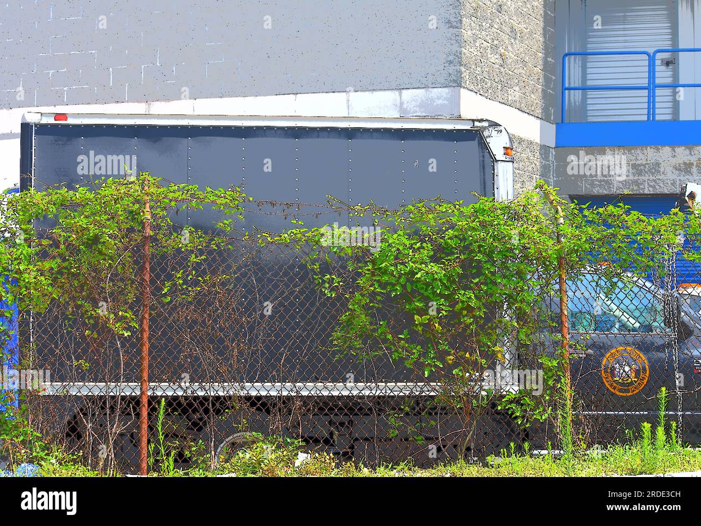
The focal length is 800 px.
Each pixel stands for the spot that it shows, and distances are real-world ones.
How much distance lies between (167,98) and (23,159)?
6.49m

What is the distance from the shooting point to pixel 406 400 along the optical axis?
21.3ft

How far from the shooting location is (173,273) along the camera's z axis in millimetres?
6356

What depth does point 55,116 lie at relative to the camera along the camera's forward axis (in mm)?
6966

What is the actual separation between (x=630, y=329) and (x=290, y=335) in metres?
3.00

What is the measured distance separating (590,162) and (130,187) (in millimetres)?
10885

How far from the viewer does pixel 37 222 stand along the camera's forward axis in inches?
259

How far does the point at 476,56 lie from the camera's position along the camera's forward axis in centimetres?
1241

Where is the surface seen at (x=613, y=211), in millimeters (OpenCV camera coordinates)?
(2090, -408, 6324)

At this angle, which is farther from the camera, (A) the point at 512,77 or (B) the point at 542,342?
(A) the point at 512,77

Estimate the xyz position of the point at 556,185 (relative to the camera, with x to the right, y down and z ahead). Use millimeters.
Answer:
(3844, -1444, 14897)

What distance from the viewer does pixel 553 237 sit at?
20.9 feet

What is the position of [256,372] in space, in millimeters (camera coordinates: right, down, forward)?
(-762, 889, 6461)

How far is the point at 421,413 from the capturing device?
6472mm

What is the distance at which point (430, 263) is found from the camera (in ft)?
20.2

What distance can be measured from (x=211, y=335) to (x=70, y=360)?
1.14m

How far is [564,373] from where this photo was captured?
6378 millimetres

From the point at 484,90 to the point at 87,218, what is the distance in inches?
316

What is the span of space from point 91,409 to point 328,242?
2.32 m
